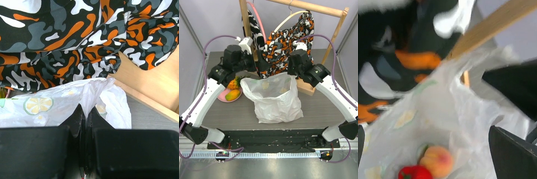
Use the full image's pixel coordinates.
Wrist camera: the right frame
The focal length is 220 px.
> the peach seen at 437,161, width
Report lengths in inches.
2.9 inches
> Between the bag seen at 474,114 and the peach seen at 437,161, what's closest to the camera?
the bag
